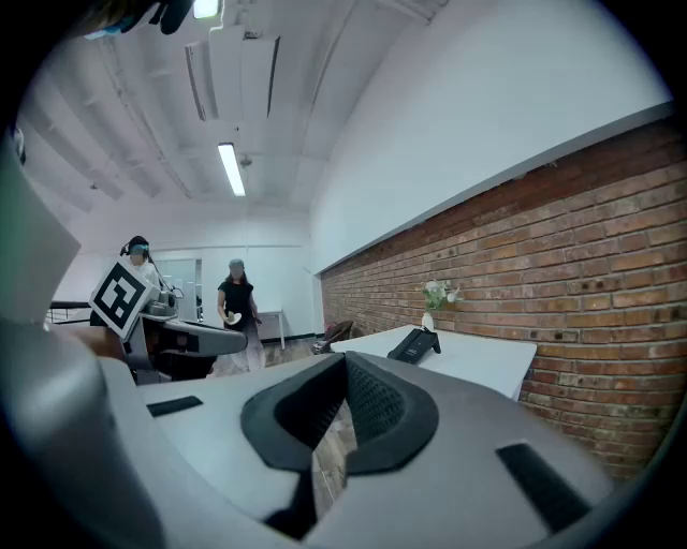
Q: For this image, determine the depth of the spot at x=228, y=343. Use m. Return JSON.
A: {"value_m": 0.15}
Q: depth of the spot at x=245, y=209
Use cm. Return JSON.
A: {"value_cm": 331}
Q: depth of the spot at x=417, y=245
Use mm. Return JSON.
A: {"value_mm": 1038}
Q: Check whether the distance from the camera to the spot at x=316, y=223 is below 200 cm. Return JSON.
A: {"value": false}
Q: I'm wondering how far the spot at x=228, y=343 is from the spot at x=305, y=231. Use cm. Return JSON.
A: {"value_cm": 381}
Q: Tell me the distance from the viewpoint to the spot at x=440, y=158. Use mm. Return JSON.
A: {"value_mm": 645}
